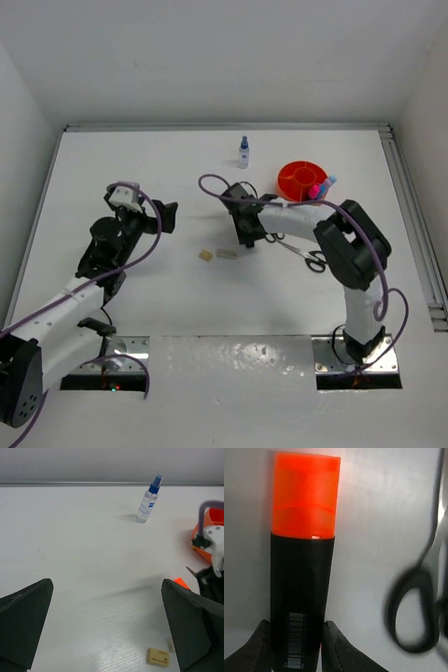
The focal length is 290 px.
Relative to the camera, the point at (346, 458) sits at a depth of 0.129 m.
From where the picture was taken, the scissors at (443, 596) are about 0.158 m away.
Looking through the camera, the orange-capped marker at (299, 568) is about 0.120 m away.
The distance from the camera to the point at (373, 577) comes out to 0.150 m.
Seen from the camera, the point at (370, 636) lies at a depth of 0.161 m.
